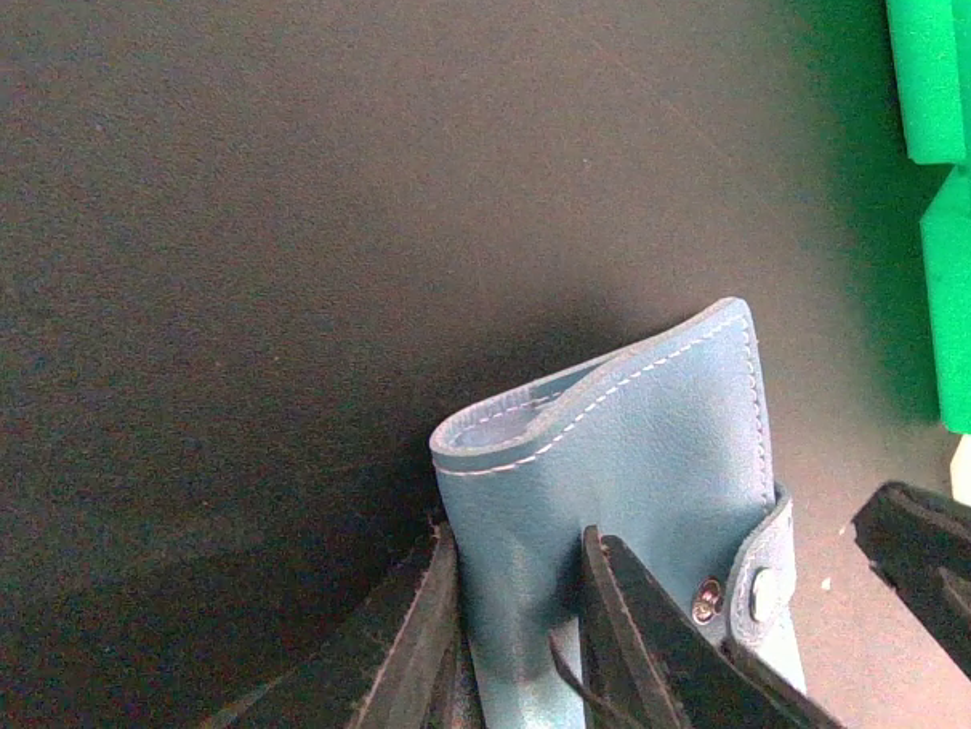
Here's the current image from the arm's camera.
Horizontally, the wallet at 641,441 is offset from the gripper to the right.
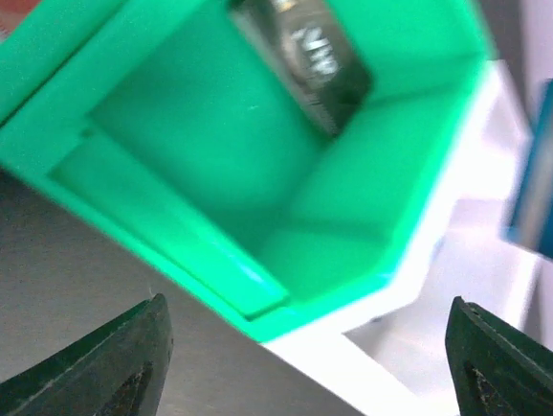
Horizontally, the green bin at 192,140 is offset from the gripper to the left.
